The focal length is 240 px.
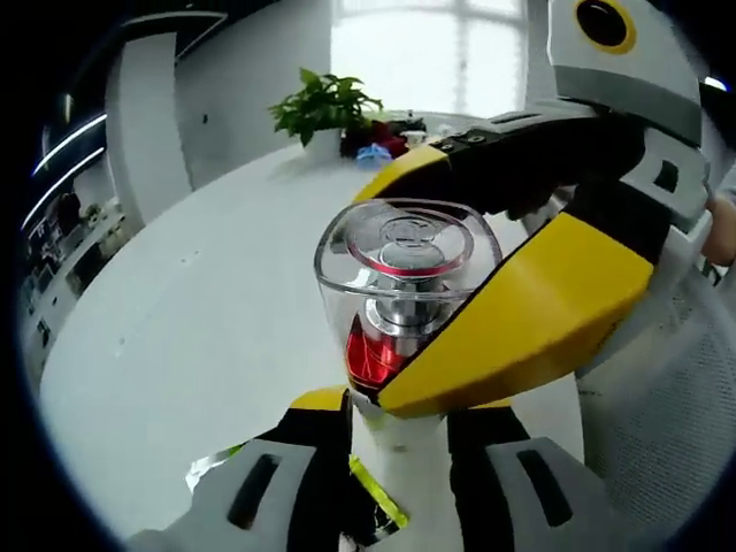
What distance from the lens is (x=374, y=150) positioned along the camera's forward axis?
63.2 cm

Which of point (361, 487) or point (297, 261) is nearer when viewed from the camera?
point (361, 487)

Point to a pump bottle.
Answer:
(405, 288)

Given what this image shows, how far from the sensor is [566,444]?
0.133 m

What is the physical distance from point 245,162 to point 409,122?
1.909m

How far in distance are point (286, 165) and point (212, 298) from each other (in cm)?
75.7

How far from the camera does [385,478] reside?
0.133 m

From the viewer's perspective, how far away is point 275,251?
344mm

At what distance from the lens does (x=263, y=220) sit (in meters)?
0.434

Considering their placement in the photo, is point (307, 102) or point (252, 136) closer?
point (307, 102)

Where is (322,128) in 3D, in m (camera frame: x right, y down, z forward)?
(-0.225, -0.507, 0.658)

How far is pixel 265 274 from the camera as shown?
0.303 meters

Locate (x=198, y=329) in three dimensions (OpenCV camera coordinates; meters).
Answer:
(-0.237, 0.056, 0.226)

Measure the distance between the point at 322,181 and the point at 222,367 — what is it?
54.9cm

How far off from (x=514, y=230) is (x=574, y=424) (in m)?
0.334

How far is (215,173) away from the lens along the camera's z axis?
207.2 cm

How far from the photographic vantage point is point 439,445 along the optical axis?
152mm

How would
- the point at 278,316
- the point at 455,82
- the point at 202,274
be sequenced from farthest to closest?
the point at 455,82
the point at 202,274
the point at 278,316
